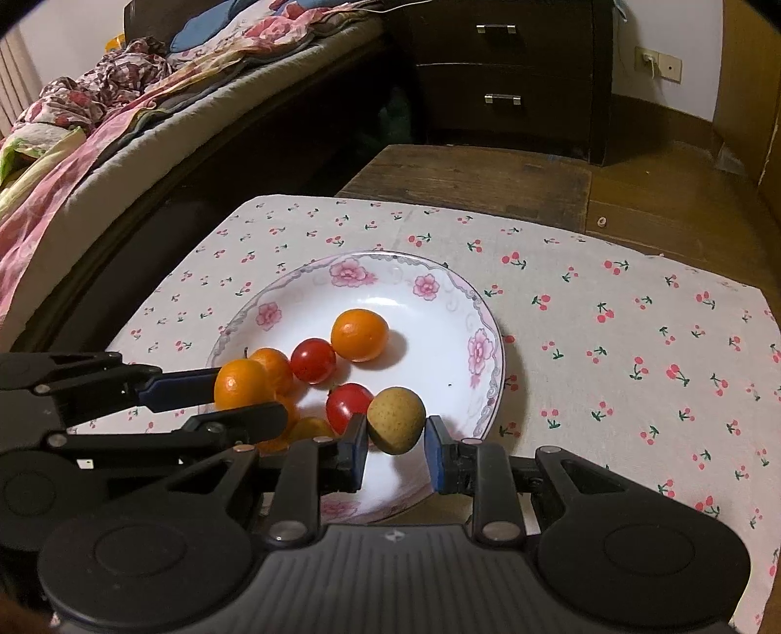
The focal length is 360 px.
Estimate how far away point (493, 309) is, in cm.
24.7
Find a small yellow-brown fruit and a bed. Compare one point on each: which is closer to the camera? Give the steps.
Small yellow-brown fruit: at (395, 419), depth ≈ 14.1 cm
Bed: at (122, 122), depth ≈ 30.7 cm
Depths: 14.1 < 30.7
Closer to the camera: small yellow-brown fruit
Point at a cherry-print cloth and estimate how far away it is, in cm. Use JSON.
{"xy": [634, 341], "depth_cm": 20.4}
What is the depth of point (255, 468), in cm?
8.3
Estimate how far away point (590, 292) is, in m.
0.23
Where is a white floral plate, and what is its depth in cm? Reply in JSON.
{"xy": [439, 292], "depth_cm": 23.3}
